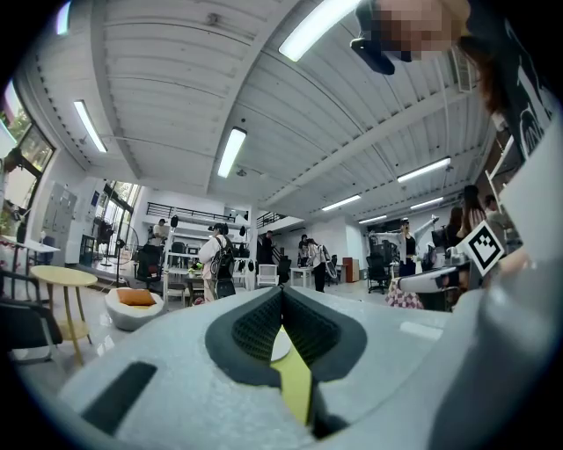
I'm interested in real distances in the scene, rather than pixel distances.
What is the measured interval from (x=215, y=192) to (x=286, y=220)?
293.6 centimetres

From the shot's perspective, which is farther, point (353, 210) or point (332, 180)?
point (353, 210)

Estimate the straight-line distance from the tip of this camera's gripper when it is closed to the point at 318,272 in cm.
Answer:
346.6

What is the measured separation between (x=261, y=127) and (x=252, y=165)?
0.994 metres

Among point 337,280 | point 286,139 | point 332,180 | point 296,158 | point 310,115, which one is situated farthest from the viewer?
point 337,280

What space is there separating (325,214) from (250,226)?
3.154 metres

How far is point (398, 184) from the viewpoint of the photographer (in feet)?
9.786

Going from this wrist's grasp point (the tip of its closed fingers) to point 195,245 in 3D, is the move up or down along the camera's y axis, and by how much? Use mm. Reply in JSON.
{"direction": "down", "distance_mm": 487}

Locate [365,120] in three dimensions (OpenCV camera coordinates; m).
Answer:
(1.247, -1.532, 1.511)

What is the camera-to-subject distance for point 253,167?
2.709 meters

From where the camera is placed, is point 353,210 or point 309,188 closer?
point 309,188

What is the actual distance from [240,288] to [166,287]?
6.130ft

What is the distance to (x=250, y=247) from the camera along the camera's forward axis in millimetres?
3581

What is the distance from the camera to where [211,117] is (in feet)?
4.836

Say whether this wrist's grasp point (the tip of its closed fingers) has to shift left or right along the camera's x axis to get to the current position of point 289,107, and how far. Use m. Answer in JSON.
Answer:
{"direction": "right", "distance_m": 0.090}

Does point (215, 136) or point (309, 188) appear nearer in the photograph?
point (215, 136)

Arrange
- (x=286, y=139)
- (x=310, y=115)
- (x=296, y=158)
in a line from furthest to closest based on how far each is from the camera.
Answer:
(x=296, y=158)
(x=286, y=139)
(x=310, y=115)

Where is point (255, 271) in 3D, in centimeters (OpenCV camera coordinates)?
(-74.1, 134.2, 347.7)

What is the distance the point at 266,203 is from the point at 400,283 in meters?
3.889

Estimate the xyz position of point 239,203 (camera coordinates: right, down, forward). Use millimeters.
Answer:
(-1310, -582, 3928)

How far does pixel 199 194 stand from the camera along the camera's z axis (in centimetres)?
327.2

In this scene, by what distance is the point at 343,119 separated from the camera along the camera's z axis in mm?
1570

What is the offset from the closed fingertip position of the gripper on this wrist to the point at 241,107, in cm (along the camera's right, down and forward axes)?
(-56.4, -161.1, 131.2)

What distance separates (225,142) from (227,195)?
1.953 metres

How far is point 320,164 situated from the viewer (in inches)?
98.76

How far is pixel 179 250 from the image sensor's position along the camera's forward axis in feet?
8.181

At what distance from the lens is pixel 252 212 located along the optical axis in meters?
3.975
